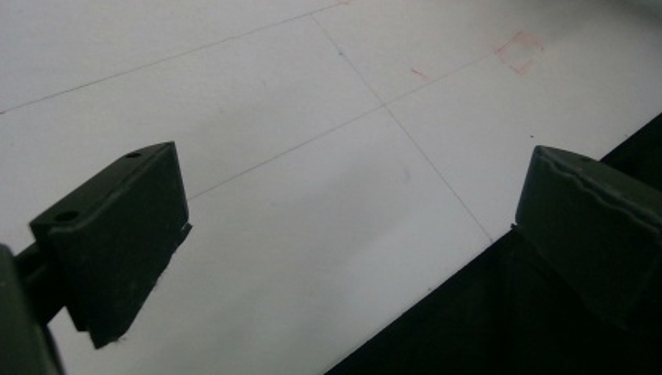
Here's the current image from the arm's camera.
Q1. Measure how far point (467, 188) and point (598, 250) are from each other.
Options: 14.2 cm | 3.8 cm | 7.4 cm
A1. 14.2 cm

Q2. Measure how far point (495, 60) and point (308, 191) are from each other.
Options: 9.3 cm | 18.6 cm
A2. 18.6 cm

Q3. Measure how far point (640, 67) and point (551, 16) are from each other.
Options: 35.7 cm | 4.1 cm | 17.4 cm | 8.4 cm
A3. 8.4 cm

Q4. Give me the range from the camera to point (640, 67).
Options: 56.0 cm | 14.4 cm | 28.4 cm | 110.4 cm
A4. 28.4 cm

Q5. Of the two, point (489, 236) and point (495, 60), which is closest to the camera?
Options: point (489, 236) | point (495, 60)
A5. point (489, 236)

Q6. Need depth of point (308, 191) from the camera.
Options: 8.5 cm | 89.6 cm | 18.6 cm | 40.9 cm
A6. 18.6 cm

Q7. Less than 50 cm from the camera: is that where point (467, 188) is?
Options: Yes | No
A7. Yes

